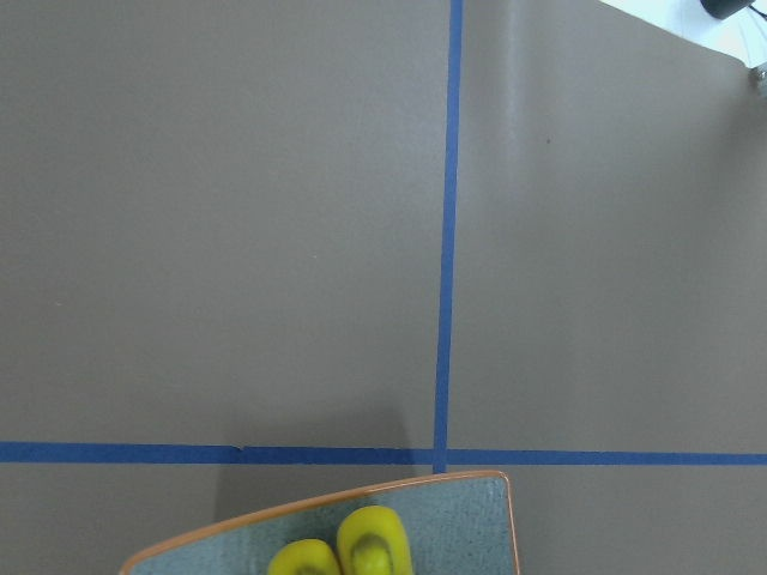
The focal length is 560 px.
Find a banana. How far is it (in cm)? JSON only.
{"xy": [374, 548], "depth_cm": 23.4}
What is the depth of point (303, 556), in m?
0.25
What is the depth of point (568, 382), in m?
0.43
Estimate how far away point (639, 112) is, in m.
0.50
